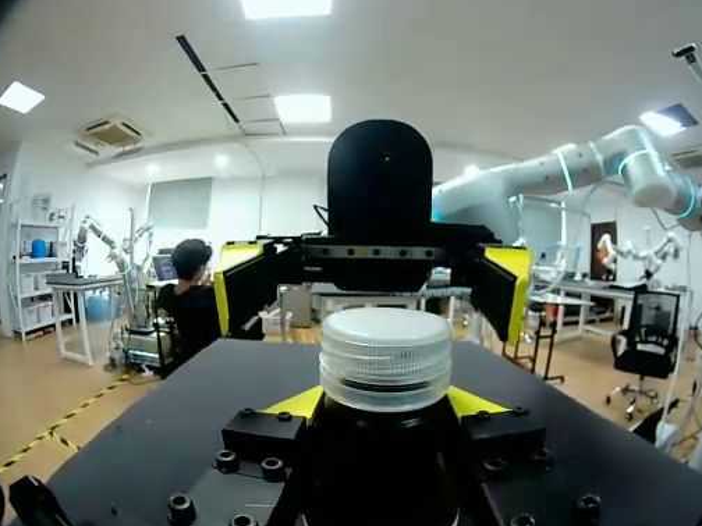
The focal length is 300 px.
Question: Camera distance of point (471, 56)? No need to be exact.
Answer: roughly 1.7 meters

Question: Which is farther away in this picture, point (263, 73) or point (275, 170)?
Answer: point (275, 170)

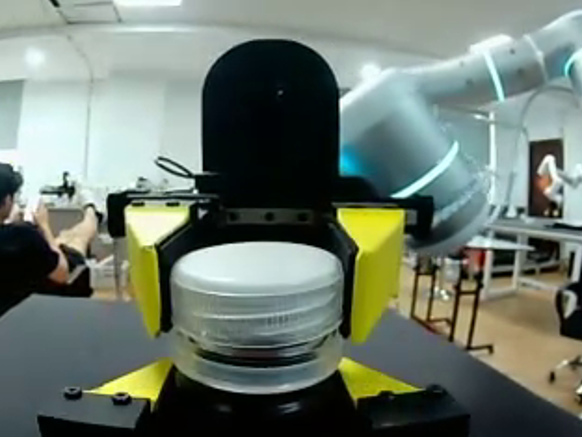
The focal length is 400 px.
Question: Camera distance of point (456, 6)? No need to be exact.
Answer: roughly 2.8 meters

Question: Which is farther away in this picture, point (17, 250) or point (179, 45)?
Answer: point (179, 45)

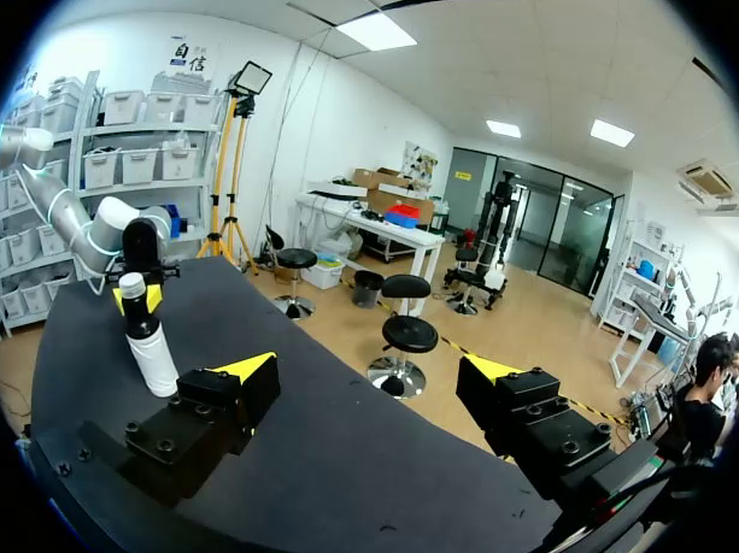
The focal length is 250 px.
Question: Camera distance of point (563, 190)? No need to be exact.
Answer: roughly 3.8 meters

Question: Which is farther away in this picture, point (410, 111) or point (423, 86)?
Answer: point (410, 111)

